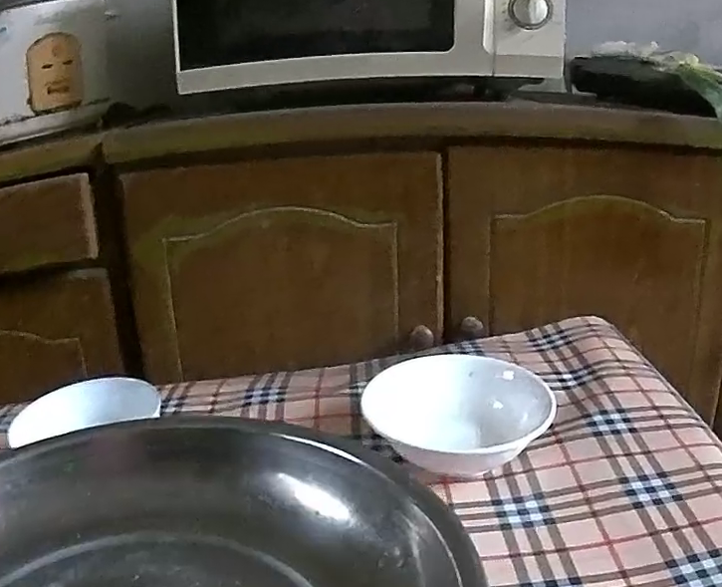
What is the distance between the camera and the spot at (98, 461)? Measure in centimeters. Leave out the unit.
22.5
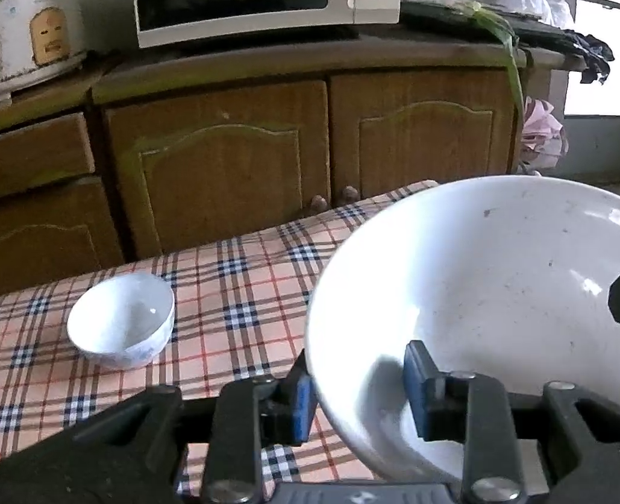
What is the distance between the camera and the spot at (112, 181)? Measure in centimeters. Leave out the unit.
72.1
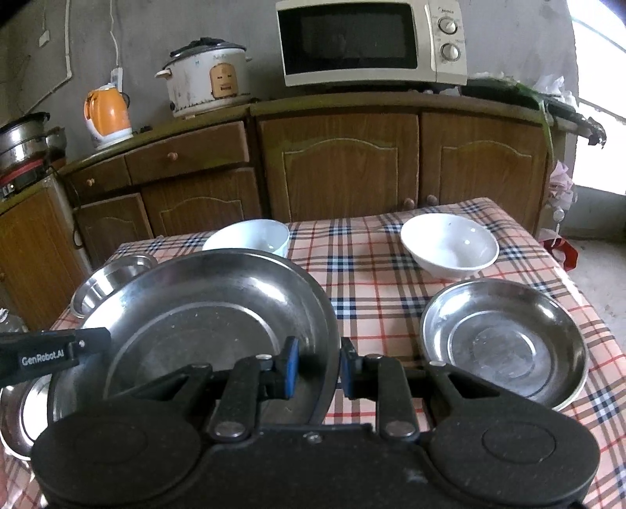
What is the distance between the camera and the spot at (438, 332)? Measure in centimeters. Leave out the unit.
30.1
